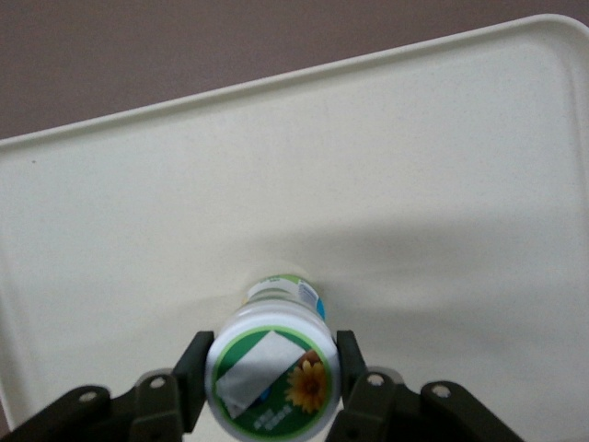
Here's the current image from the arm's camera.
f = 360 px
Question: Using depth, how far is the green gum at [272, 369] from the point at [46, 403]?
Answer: approximately 7.8in

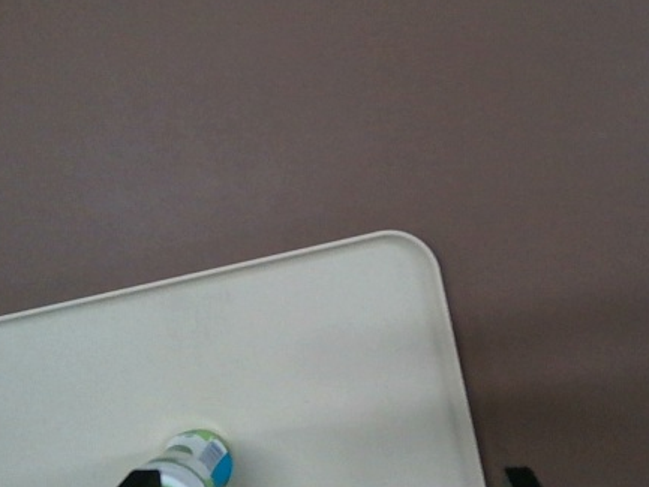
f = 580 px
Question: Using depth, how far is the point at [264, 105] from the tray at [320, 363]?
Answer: approximately 7.2in

